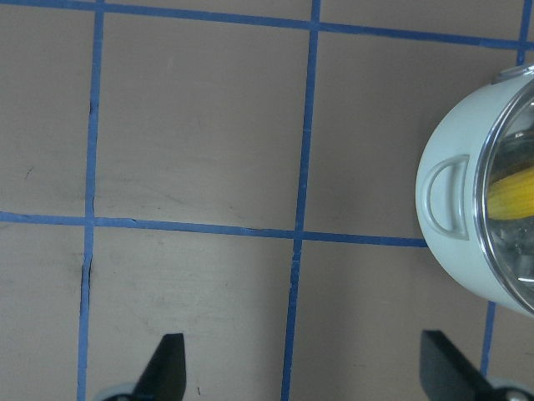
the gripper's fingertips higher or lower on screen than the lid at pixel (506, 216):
Lower.
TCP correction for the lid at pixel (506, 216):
22 cm to the right; 2 cm up.
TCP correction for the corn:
22 cm to the right; 4 cm up.
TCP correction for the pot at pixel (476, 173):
16 cm to the right; 6 cm up.
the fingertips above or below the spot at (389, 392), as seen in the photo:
Above.
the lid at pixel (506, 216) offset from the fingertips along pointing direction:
22 cm.
